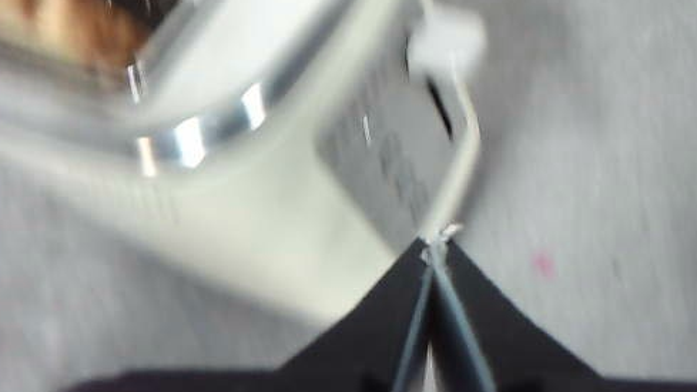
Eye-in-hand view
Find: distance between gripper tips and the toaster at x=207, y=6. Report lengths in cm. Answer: 14.3 cm
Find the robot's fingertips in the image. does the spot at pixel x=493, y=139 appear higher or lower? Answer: higher
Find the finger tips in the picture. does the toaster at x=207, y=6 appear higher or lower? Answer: higher
